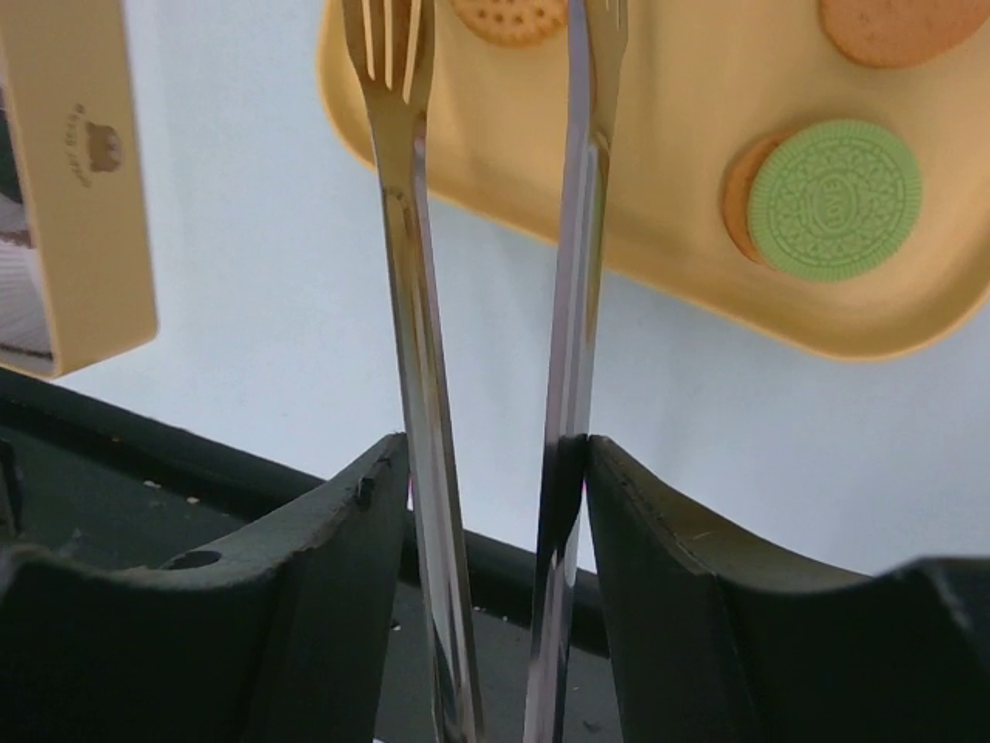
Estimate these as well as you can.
Suppose a robot must pull the orange cookie at x=888, y=34, not push it, so it lines up with the image centre. Which side of the orange cookie at x=888, y=34 should the gripper hold, left or right?
a. left b. right
a
In pixel coordinates where y counts downward from the top row, which of the green cookie at x=837, y=192 or the orange cookie at x=888, y=34 has the larger y value?
a. the green cookie b. the orange cookie
a
If pixels are streamed from the bottom row upward, does the green cookie at x=837, y=192 arrive before the orange cookie at x=888, y=34?
a. no b. yes
b
In the camera image, with column numbers increasing leftward, does the orange cookie at x=888, y=34 have a larger or smaller column number than the gripper?
a. larger b. smaller
b
If the two vertical halves of the frame changed places, would the yellow tray at x=720, y=76 be found to the right of the centre line?
a. yes b. no
b
